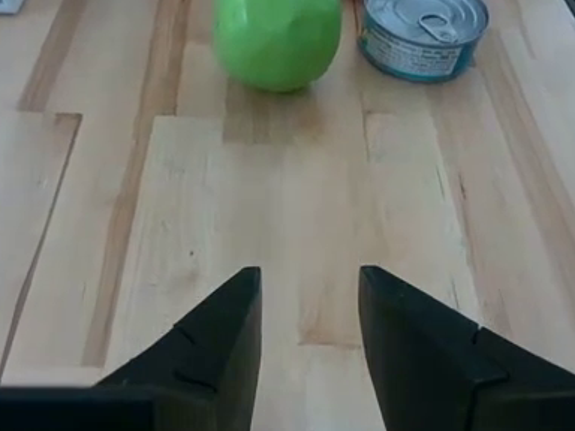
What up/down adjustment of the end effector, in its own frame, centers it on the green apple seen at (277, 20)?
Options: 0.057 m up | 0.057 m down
0.057 m up
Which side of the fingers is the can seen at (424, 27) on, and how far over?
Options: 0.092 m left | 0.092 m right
0.092 m right
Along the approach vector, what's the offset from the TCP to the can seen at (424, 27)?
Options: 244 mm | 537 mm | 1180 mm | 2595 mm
244 mm
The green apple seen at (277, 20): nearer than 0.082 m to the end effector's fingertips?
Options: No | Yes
No
